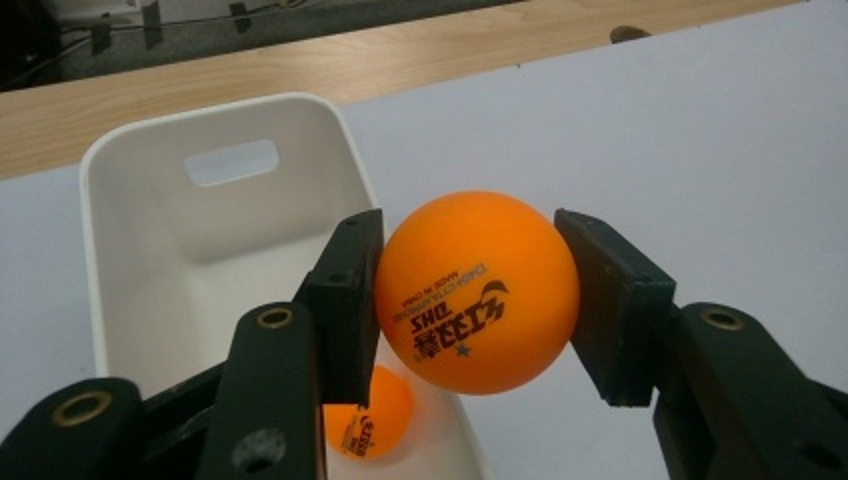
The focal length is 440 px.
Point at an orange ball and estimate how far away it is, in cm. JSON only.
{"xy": [363, 431], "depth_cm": 17.9}
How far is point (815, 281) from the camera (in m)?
0.282
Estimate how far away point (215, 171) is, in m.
0.275
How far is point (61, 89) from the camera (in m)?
0.321
